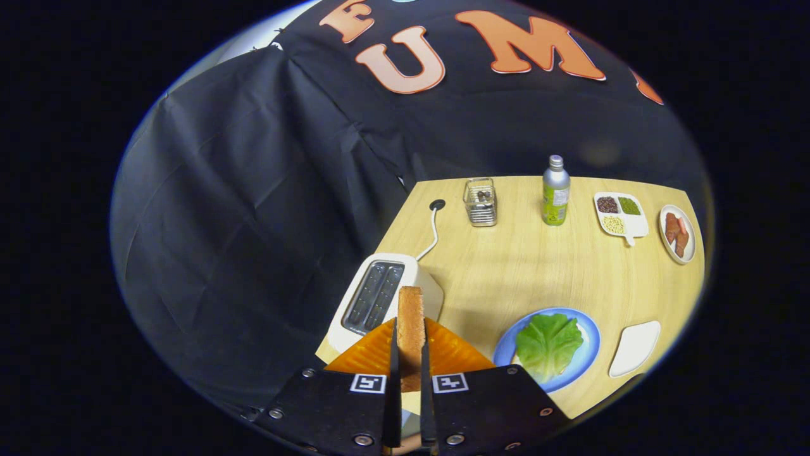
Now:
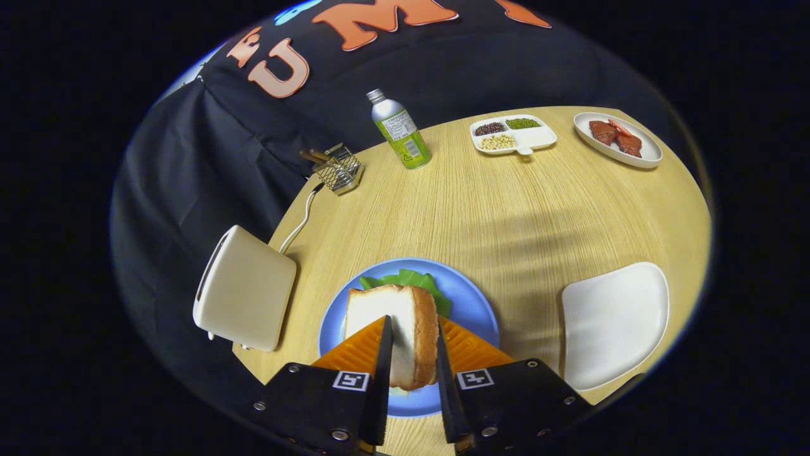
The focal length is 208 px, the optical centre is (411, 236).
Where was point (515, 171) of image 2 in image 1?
[620, 253]
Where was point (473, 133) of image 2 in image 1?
[597, 206]
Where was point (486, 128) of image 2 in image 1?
[605, 203]
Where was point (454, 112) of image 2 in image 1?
[572, 165]
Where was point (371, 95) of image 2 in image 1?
[555, 161]
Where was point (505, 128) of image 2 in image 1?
[618, 208]
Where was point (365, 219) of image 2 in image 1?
[514, 263]
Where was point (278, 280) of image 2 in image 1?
[433, 307]
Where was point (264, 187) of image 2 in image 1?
[355, 179]
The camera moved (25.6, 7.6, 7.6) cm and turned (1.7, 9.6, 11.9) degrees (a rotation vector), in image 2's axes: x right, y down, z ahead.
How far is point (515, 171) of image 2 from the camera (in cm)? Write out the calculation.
In image 1: (620, 253)
Lens distortion: too large to triangulate
Depth ≈ 27.7 cm
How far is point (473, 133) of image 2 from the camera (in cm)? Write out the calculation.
In image 1: (597, 206)
Lens distortion: too large to triangulate
Depth ≈ 36.7 cm
